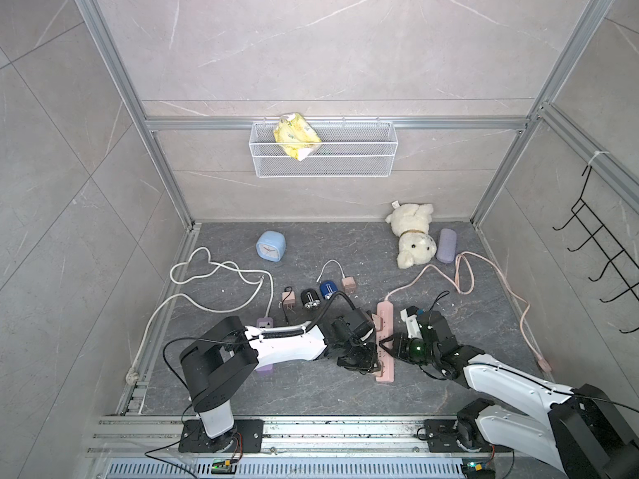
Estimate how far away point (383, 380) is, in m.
0.815
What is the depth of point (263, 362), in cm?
48.8
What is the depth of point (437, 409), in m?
0.794
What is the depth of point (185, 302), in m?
0.993
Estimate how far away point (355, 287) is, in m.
1.012
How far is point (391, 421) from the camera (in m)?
0.788
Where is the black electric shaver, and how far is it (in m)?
(310, 299), 0.965 m
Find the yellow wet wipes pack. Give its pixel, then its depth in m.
(293, 131), 0.882 m
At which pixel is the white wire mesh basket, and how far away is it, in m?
(364, 147), 0.919 m
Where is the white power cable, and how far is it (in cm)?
(241, 272), 106.4 cm
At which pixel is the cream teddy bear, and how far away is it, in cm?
(416, 244), 105.1 cm
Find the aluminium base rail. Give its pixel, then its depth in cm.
(340, 446), 74.4 cm
